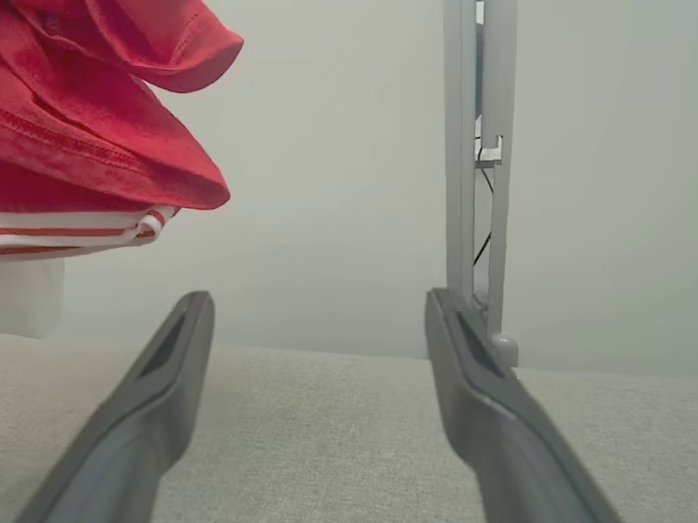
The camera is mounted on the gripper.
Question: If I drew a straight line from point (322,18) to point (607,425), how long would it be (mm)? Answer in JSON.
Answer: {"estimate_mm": 494}

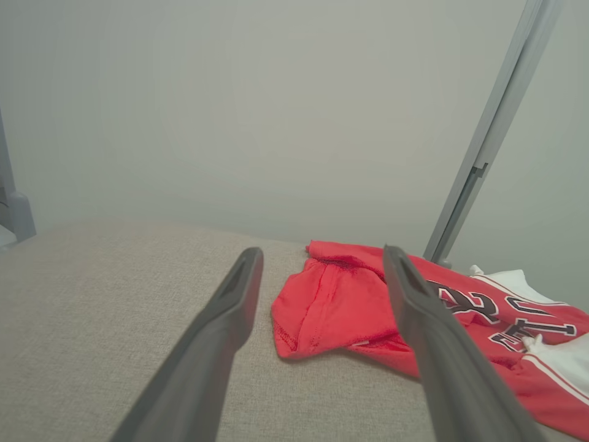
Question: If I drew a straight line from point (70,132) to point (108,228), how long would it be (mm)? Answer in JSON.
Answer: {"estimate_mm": 344}

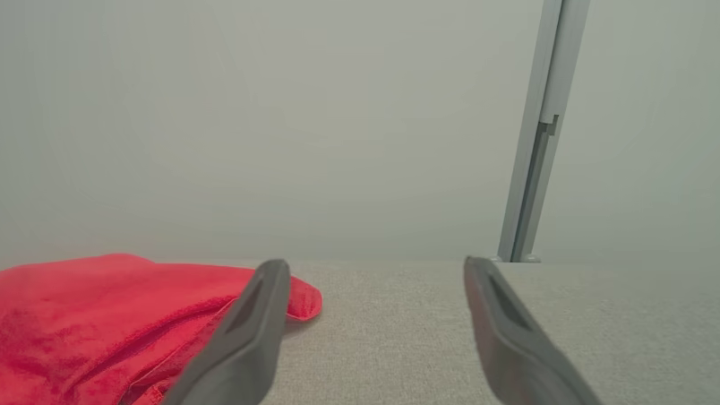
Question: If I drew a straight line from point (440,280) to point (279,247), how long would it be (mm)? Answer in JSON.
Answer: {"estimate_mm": 383}

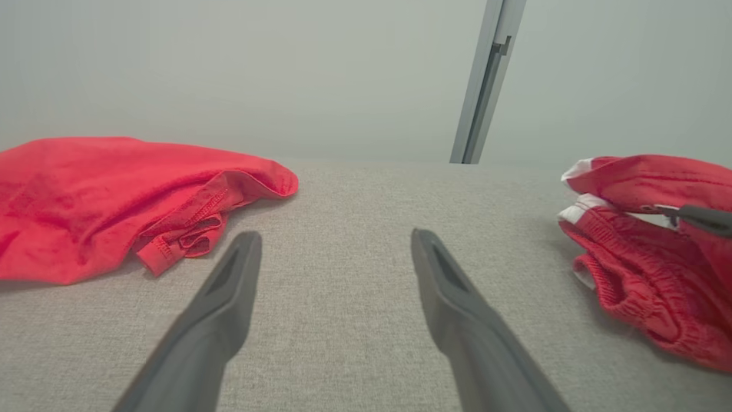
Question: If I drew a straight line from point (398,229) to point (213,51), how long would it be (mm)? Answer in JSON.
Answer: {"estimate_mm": 508}

